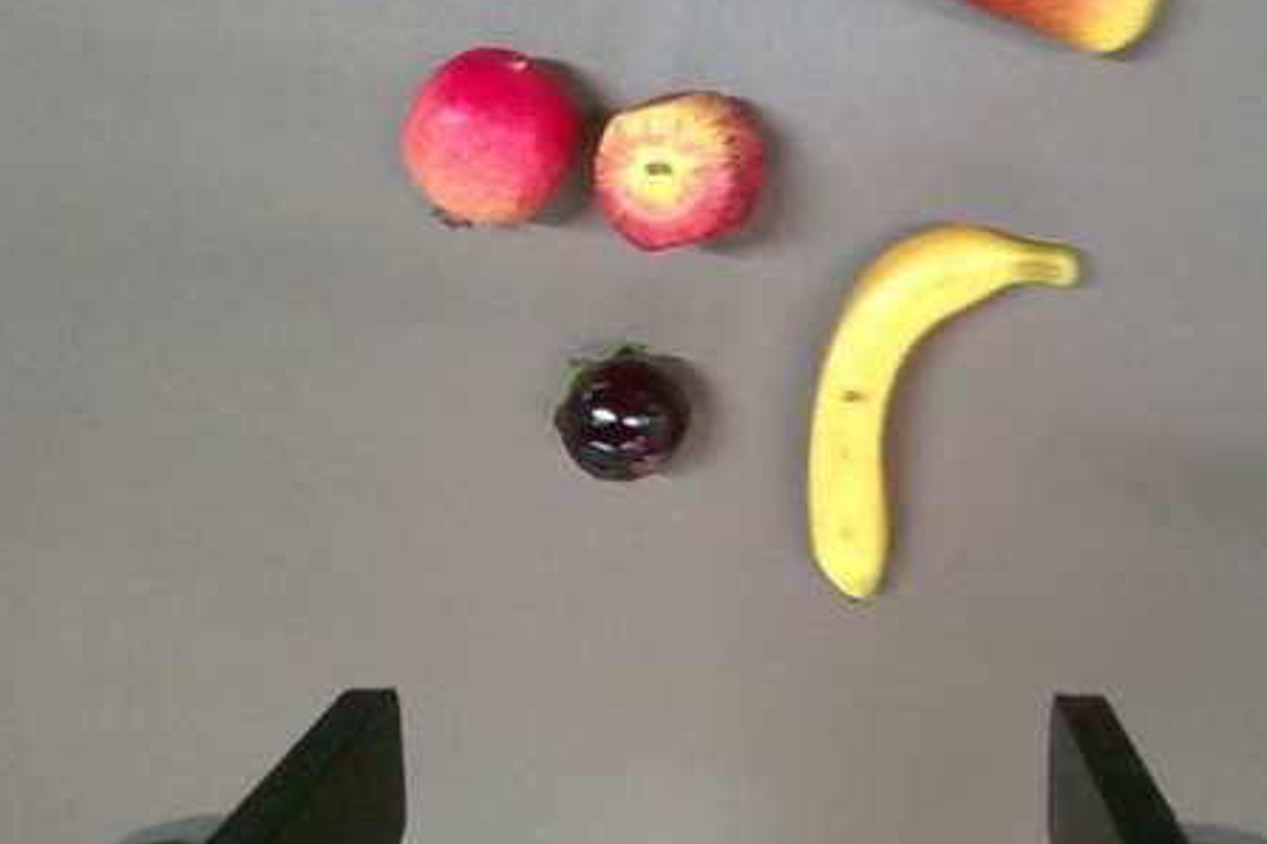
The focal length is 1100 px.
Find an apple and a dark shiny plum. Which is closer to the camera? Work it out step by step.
Apple: pixel (681, 160), depth: about 45.8 cm
Dark shiny plum: pixel (624, 414), depth: about 50.6 cm
Comparison: 45.8 < 50.6
Closer to the camera: apple
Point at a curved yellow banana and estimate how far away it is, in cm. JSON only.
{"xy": [928, 278], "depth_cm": 47.2}
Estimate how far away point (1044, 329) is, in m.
0.496
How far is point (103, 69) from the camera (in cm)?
59.2
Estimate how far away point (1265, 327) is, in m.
0.471
